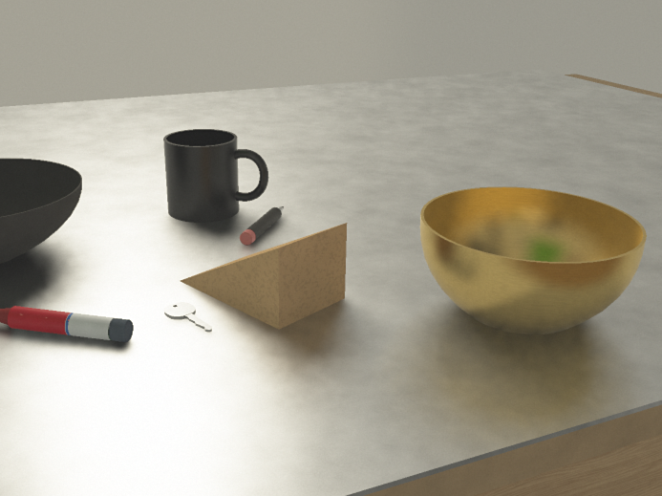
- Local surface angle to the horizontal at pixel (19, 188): 51 degrees
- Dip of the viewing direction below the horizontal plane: 22 degrees
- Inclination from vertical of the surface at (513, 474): 0 degrees
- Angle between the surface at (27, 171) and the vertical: 18 degrees
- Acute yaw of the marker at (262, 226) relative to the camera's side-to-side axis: 72 degrees
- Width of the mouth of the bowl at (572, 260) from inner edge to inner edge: 17.0 centimetres
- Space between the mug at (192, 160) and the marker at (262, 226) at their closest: 1.9 centimetres
